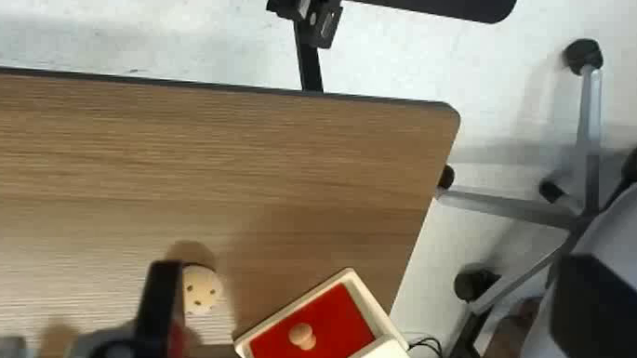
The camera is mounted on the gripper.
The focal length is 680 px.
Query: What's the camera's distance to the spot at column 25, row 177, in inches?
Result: 21.1 inches
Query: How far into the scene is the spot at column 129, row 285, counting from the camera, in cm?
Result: 61.7 centimeters
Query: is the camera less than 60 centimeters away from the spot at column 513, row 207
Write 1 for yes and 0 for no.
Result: 0
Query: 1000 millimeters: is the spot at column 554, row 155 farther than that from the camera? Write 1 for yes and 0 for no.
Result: 1
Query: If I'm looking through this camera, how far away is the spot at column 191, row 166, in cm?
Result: 57.2 centimeters
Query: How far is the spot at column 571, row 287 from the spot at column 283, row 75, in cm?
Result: 114.2 centimeters
